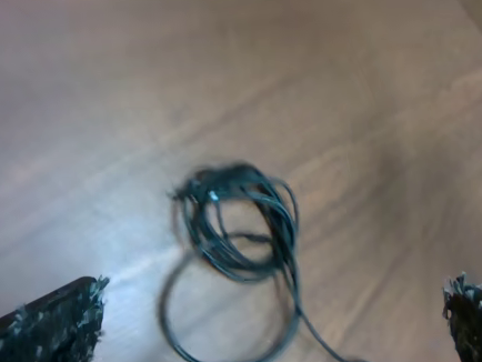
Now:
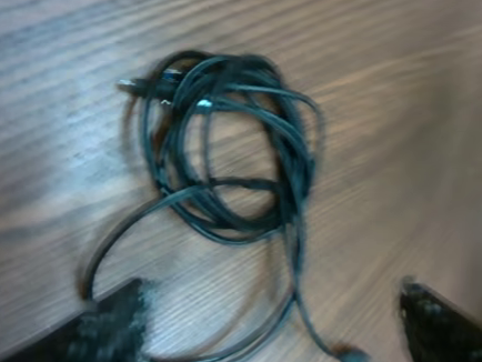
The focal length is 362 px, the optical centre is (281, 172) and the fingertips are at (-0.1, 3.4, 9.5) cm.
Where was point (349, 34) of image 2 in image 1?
[302, 137]
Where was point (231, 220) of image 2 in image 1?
[244, 262]
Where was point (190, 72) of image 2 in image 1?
[205, 180]
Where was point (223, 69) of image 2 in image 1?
[224, 174]
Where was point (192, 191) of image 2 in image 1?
[215, 242]
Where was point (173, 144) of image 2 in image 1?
[200, 221]
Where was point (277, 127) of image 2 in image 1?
[265, 202]
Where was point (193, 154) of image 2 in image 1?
[213, 224]
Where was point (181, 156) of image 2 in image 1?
[206, 226]
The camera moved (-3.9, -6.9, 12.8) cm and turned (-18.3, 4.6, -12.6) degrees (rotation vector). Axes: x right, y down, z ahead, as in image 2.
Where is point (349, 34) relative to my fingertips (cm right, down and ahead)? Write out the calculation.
In image 1: (302, 137)
Lens distortion: small
With the camera's turn undone = (302, 137) rotated by (18.3, -4.6, 12.6) degrees = (295, 16)
Parallax in x = 295 - 349 = -54 px
Pixels from centre = 295 - 281 = 14 px
Depth = (focal length · move right - pixels from centre · move ahead) / parallax = (362 · (-3.9) - 14 · 12.8) / (-54) = (-1411.8 - 179.2) / (-54) = -1591 / (-54) = 29.5 cm
Right of the camera = (x - centre x) · depth / focal length = (349 - 281) · 29.5 / 362 = 5.5 cm
Down from the camera = (y - centre y) · depth / focal length = (34 - 172) · 29.5 / 362 = -11.2 cm
Offset = (right, down, depth) - fingertips = (5.5, -11.2, 29.5) - (-0.1, 3.4, 9.5) = (5.6, -14.6, 20.0) cm
Would closing now pinch that exact spot? no
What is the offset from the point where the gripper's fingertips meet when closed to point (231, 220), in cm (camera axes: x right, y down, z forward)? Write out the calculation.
In image 1: (244, 262)
Lens distortion: small
With the camera's turn undone = (244, 262) rotated by (18.3, -4.6, 12.6) degrees = (210, 132)
Parallax in y = 132 - 220 = -88 px
Pixels from centre = 132 - 172 = -40 px
Depth = (focal length · move down - pixels from centre · move ahead) / parallax = (362 · (-6.9) - (-40) · 12.8) / (-88) = (-2497.8 - (-512)) / (-88) = -1985.8 / (-88) = 22.6 cm
Right of the camera = (x - centre x) · depth / focal length = (231 - 281) · 22.6 / 362 = -3.1 cm
Down from the camera = (y - centre y) · depth / focal length = (220 - 172) · 22.6 / 362 = 3.0 cm
Offset = (right, down, depth) - fingertips = (-3.1, 3.0, 22.6) - (-0.1, 3.4, 9.5) = (-3.0, -0.4, 13.1) cm
Would closing now pinch that exact spot? no
